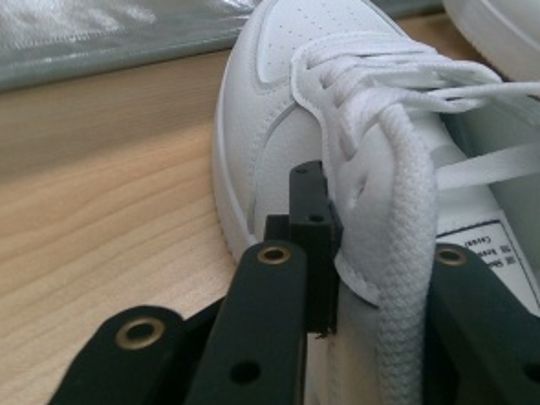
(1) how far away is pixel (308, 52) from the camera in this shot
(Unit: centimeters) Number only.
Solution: 16.4
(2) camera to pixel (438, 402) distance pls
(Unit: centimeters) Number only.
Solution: 6.5
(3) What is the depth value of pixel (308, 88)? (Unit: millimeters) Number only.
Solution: 143
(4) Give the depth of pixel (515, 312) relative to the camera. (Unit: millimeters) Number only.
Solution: 58
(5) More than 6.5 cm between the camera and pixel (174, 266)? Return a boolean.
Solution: True
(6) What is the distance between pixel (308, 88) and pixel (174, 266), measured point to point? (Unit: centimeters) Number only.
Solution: 8.7
